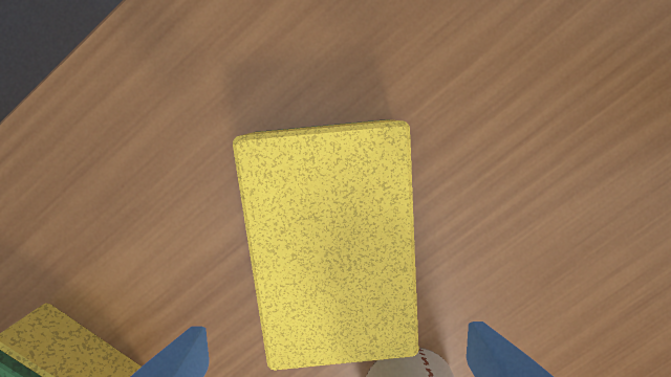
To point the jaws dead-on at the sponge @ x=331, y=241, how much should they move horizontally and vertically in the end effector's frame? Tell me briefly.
Shift it 0.1 inches left and 0.6 inches up.
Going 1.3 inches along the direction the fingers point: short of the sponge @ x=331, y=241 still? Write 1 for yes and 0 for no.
1
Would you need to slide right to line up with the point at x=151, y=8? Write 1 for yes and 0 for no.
0
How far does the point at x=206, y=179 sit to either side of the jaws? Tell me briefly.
About 2.6 inches left, I think.
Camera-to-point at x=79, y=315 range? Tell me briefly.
Approximately 7.3 inches.
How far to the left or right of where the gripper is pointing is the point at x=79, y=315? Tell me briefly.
Close to 5.6 inches left.
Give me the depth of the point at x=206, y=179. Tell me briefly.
Roughly 6.7 inches.
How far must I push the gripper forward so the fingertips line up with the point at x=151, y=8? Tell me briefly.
Roughly 3.0 inches ahead of the tips.
